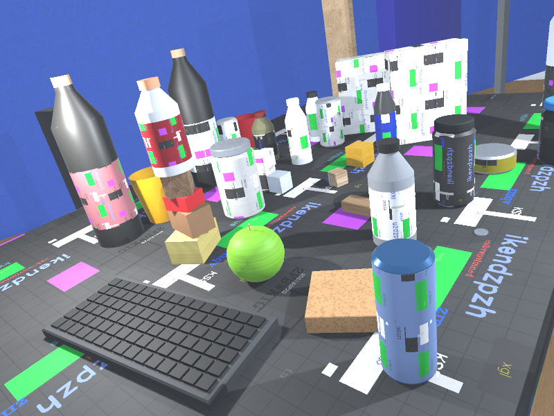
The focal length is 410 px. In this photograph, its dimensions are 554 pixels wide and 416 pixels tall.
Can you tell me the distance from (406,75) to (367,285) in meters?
0.617

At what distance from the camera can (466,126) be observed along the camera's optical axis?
0.612 metres

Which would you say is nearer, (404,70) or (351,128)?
(404,70)

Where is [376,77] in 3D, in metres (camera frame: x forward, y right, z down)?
(1.070, 0.263, -0.345)

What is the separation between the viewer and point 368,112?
1116mm

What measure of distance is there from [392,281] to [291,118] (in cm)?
67.9

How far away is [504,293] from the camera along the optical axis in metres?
0.471

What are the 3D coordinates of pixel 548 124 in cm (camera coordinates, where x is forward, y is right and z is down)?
(72.2, 48.5, -14.9)

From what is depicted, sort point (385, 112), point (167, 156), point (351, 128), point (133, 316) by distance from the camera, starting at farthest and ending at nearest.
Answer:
point (351, 128), point (385, 112), point (167, 156), point (133, 316)

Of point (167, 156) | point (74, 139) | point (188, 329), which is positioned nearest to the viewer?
point (188, 329)

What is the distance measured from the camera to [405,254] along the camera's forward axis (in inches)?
13.59

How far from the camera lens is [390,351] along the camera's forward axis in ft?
1.227

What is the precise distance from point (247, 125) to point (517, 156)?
0.692 meters

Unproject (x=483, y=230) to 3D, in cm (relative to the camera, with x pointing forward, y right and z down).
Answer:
(59.3, 30.2, 3.3)

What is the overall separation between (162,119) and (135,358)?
31.4 cm

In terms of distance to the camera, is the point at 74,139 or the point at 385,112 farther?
the point at 385,112

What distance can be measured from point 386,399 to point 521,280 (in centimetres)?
24.0

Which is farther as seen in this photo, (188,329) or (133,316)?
(133,316)

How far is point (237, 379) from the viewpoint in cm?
42.8

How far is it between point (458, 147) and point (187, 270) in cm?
46.4

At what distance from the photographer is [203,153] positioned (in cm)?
93.7

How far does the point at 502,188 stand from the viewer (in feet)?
2.307

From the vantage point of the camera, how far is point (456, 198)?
66.0 centimetres
